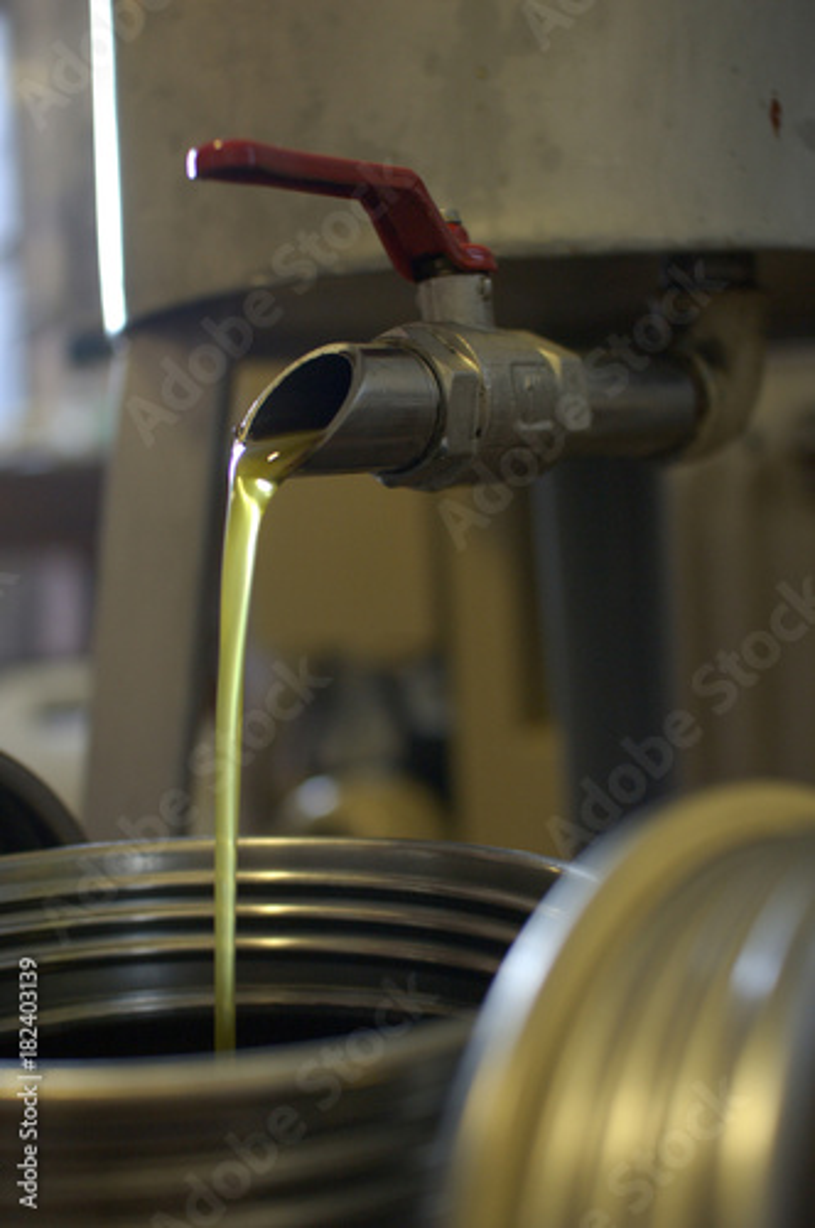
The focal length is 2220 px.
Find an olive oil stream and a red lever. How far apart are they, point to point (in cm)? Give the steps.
Olive oil stream: at (231, 664), depth ≈ 72.8 cm
Red lever: at (362, 185), depth ≈ 70.3 cm
Gap across the image ≈ 15.8 cm
Depth gap = 72.8 − 70.3 = 2.5 cm
Distance = √(gap across the image² + depth gap²) = √(15.8² + 2.5²) = 16.0 cm
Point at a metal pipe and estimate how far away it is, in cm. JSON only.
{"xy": [352, 408], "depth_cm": 68.0}
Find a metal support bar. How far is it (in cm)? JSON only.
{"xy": [158, 583], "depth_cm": 98.3}
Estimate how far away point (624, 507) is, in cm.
107.4
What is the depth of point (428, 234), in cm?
73.5
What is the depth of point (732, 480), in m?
1.237
